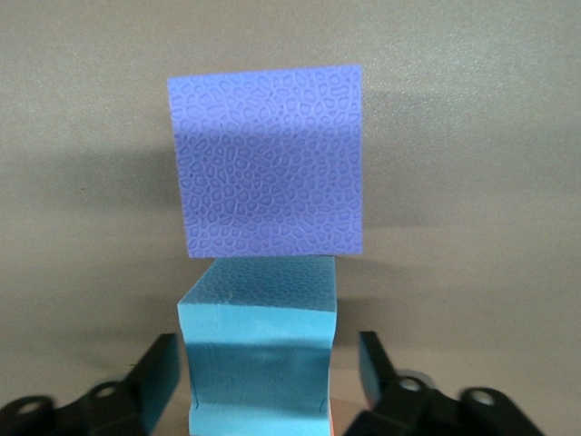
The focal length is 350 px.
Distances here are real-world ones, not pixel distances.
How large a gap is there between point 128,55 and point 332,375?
19.8 centimetres

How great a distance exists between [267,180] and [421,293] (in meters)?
0.12

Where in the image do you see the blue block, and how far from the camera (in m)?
[260,350], 0.120 m

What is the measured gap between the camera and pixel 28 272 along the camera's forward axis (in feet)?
0.65

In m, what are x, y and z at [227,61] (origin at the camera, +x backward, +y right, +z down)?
(-0.162, -0.030, -0.073)

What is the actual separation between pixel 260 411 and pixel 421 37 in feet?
0.55

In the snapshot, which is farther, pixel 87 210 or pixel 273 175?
pixel 87 210

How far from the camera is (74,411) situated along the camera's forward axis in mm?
107

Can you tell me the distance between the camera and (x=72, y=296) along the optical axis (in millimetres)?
200

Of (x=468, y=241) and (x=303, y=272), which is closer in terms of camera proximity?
(x=303, y=272)

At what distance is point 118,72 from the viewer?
16.7 centimetres

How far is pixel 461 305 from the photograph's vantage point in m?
0.18

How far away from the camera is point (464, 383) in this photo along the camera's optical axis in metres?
0.20

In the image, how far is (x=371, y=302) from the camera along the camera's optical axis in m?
0.19

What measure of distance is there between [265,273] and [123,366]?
137 mm

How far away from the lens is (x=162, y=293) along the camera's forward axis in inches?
7.69

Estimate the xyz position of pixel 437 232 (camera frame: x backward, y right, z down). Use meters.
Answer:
(-0.175, 0.072, 0.006)
